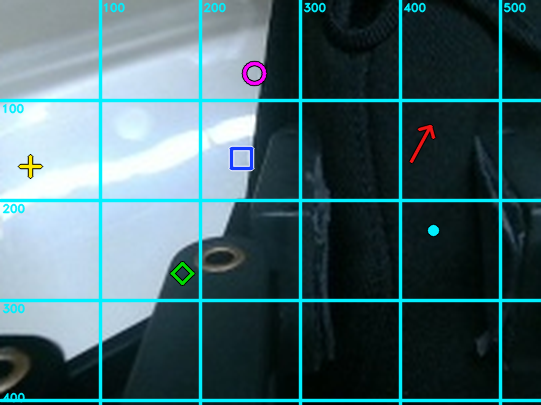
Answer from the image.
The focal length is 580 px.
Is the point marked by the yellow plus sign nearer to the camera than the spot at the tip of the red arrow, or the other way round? the spot at the tip of the red arrow
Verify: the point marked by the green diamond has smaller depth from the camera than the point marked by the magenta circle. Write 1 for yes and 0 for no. 1
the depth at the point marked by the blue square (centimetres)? about 27.0 cm
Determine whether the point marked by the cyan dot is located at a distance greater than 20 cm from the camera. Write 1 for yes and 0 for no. 0
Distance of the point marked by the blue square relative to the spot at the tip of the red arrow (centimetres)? about 18.4 cm
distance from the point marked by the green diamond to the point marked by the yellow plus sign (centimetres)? about 21.5 cm
